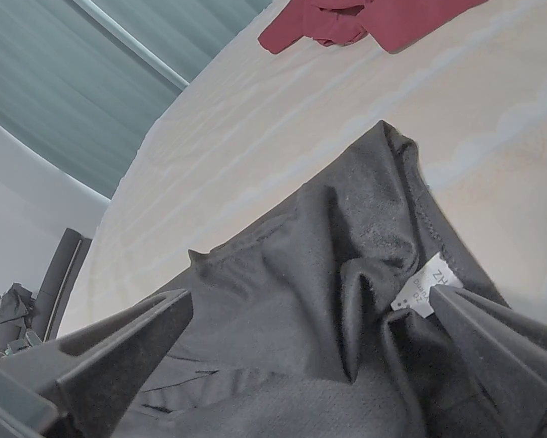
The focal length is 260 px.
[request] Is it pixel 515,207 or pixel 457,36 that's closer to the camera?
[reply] Pixel 515,207
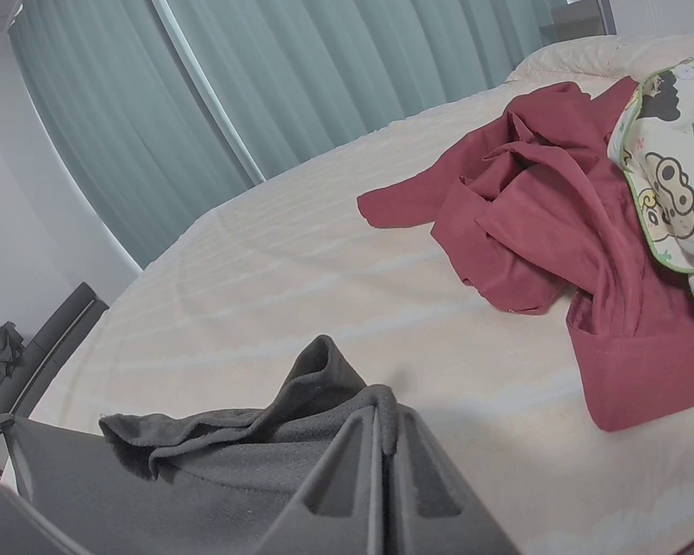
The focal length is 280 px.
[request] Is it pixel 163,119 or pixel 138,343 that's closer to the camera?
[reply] Pixel 138,343
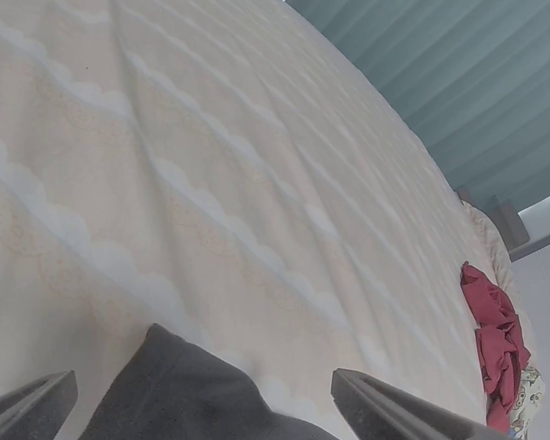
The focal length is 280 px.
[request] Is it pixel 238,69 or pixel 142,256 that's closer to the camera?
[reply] Pixel 142,256
